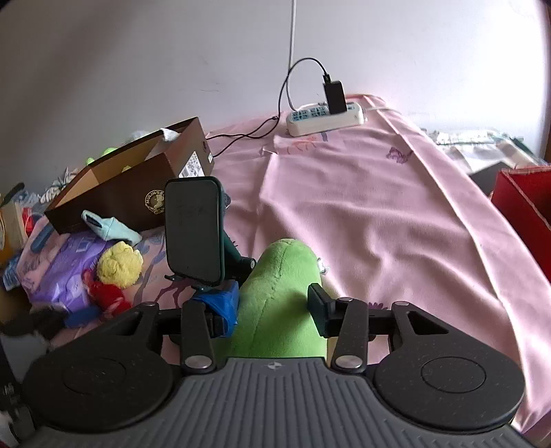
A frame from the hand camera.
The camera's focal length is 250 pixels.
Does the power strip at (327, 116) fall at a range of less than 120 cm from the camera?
yep

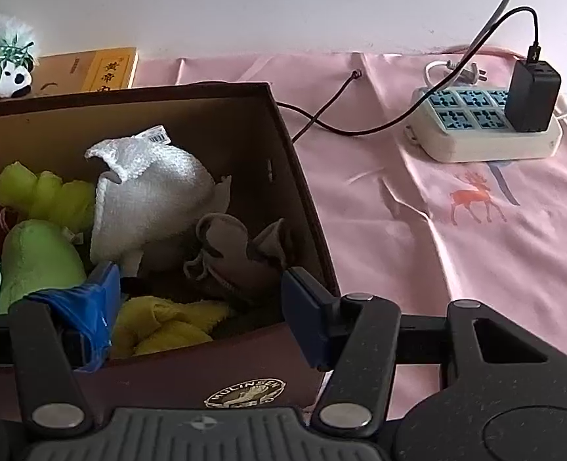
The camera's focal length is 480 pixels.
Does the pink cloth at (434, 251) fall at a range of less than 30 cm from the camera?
nope

